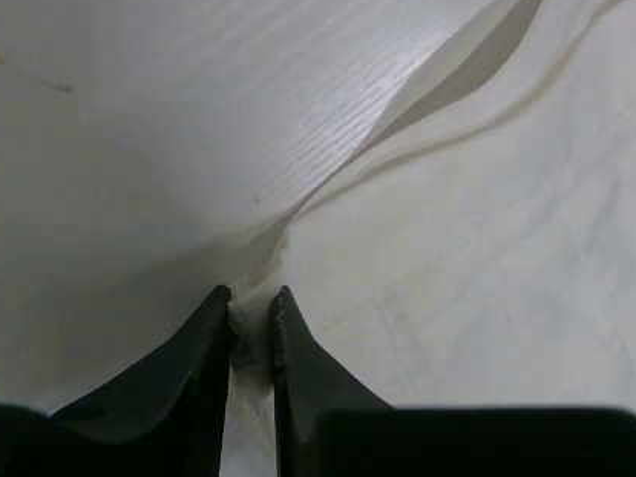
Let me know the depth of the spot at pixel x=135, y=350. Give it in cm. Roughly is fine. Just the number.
14
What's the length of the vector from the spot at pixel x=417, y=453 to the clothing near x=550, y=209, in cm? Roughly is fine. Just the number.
17
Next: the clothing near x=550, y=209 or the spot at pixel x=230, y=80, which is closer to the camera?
spot at pixel x=230, y=80
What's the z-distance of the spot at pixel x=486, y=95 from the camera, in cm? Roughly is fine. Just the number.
17
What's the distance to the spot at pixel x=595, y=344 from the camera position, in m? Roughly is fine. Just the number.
0.22
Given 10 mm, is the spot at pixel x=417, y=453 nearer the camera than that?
no
